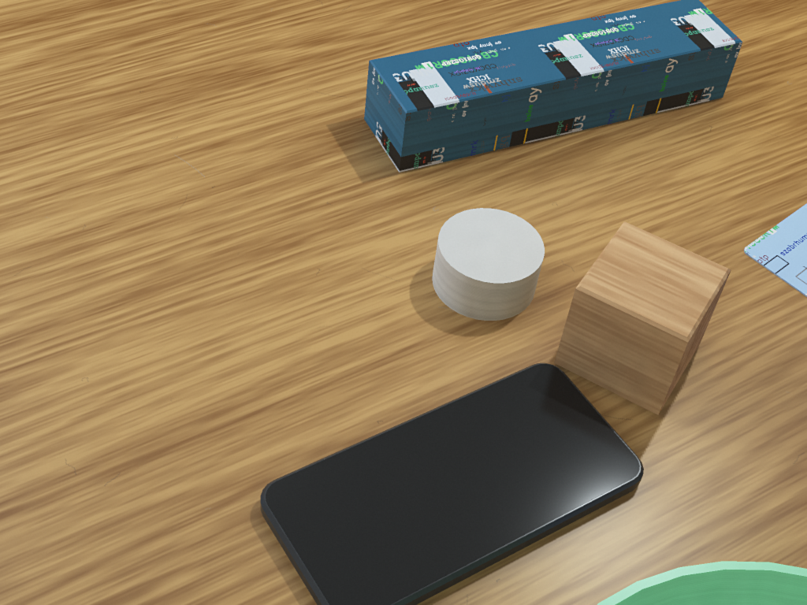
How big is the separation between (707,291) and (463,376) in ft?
0.356

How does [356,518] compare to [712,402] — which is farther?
[712,402]

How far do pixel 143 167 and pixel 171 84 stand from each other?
6.8cm

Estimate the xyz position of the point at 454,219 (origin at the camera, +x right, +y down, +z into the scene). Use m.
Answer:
(0.023, -0.038, 0.537)

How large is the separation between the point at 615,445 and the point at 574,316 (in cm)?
5.6

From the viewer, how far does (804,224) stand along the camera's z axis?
0.593 metres

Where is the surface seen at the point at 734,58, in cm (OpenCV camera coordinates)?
(18.1, -13.4, 64.1)

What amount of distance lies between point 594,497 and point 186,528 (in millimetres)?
158

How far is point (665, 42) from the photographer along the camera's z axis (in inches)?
24.62

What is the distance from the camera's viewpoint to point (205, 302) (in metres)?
0.521

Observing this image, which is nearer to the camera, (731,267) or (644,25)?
(731,267)

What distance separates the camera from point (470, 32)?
26.93 inches

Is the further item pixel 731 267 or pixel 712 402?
pixel 731 267

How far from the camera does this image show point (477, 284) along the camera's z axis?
51.3cm

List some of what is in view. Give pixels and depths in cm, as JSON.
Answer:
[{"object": "phone", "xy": [449, 491], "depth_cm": 45.5}, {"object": "cube", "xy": [640, 316], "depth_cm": 47.1}]

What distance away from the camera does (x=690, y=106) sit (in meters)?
0.654

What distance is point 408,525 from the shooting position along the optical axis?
1.451 ft

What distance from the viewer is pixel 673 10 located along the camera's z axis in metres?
0.648
